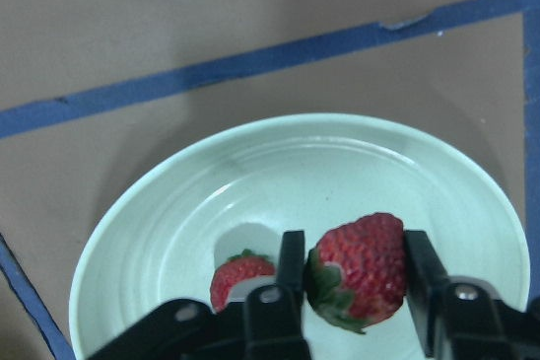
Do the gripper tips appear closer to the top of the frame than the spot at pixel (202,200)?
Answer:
no
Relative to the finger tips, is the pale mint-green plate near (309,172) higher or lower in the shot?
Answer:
higher
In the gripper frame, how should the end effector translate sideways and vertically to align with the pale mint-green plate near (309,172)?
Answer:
left by 0.018 m, up by 0.021 m
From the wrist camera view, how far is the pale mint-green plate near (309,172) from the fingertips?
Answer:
0.044 m
